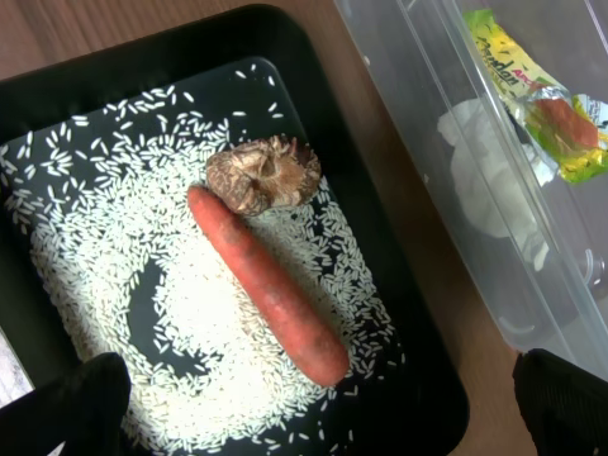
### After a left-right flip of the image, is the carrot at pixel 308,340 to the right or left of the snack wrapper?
right

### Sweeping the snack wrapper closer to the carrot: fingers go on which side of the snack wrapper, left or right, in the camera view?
right

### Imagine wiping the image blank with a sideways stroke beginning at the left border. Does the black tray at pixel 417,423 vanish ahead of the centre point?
no

